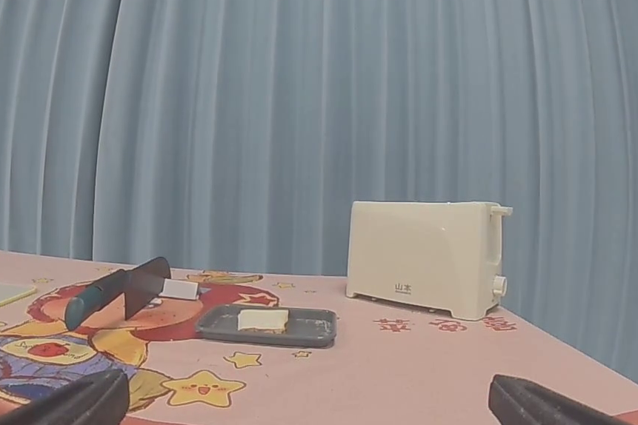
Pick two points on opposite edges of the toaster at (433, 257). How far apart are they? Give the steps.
Real size ≈ 23.1 cm
Endpoints: (348, 252), (501, 262)
Size in the image = √((501 − 348)² + (262 − 252)²) = 153 px
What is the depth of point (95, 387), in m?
0.083
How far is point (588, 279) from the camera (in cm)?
126.9
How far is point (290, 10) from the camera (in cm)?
132.8
